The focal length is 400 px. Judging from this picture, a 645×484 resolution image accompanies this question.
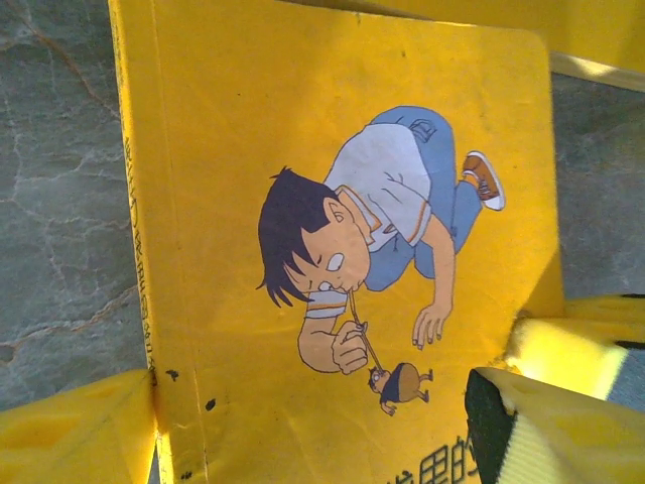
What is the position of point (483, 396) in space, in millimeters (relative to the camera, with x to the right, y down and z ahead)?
(39, 36, 92)

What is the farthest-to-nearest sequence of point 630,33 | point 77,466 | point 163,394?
1. point 630,33
2. point 163,394
3. point 77,466

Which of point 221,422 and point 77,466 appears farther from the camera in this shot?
point 221,422

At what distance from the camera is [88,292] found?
10.3 cm

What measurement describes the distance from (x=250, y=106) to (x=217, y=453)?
88 millimetres

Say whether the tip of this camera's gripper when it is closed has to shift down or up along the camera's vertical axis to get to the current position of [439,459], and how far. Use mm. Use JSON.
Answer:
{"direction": "down", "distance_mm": 35}

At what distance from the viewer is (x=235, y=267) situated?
10.0 centimetres

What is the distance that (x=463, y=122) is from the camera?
13.3cm

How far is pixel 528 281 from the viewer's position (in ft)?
0.476

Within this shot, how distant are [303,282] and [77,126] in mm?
73

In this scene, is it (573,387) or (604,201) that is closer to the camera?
(573,387)

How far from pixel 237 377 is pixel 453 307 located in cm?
7.4

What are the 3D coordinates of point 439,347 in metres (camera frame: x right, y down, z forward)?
(0.040, 0.034, 0.129)

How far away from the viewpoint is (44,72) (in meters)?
0.101

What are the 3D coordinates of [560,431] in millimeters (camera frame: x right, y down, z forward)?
(40, 31, 64)

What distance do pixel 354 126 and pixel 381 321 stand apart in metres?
0.059

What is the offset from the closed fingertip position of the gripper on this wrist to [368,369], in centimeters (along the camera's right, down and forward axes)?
(1.4, 0.3, 2.4)

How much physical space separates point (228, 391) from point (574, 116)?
0.185 meters

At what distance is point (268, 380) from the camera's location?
103mm

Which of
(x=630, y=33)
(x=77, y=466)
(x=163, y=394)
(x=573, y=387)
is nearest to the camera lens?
(x=77, y=466)

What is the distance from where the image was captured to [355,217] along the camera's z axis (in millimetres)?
118

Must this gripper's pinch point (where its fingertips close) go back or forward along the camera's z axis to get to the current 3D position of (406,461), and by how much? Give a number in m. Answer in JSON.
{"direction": "forward", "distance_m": 0.028}

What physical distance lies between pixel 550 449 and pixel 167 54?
0.372 ft

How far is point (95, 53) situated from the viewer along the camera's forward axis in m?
0.105

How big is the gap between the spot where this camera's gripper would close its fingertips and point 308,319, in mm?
21

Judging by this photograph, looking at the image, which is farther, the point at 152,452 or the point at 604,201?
the point at 604,201

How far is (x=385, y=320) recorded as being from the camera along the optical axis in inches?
4.76
